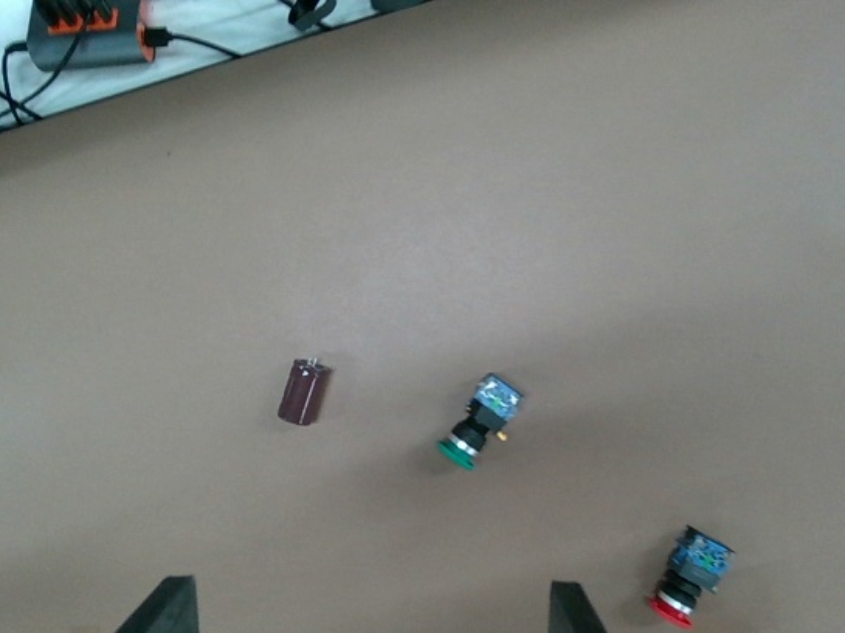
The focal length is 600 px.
left-right and up-down from the gripper's centerline to the dark capacitor at <309, 379> (m)	left 0.08 and up 0.02
viewer distance to the dark capacitor at <309, 379> (m)	0.50
